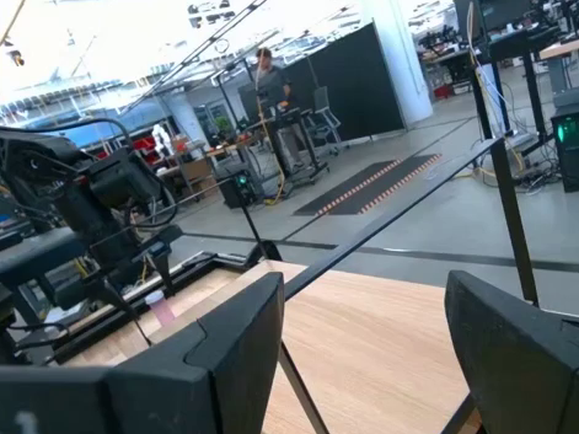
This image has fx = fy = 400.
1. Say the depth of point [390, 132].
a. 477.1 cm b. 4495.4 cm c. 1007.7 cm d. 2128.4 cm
a
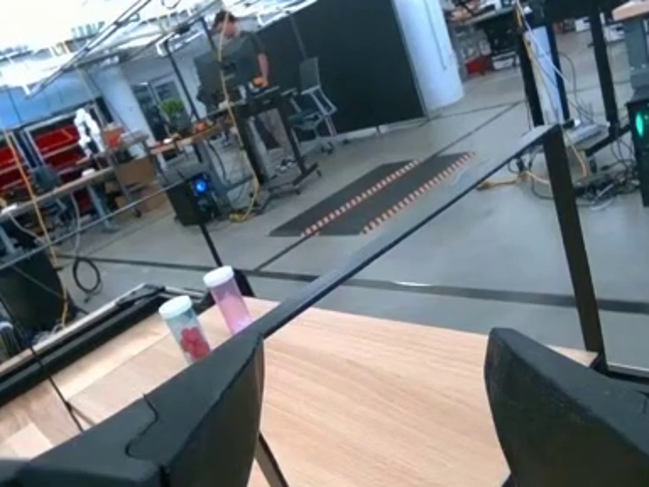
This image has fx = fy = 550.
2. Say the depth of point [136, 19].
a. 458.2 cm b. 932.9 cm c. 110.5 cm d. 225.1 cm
a
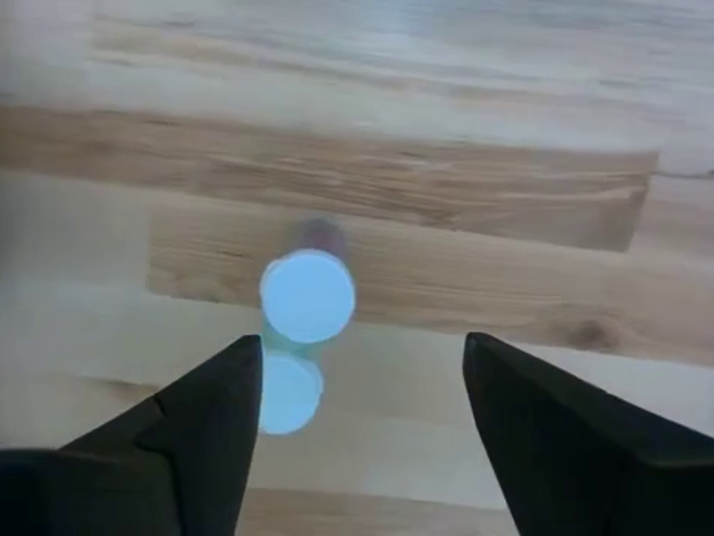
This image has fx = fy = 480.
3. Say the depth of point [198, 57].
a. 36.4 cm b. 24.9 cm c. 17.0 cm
c
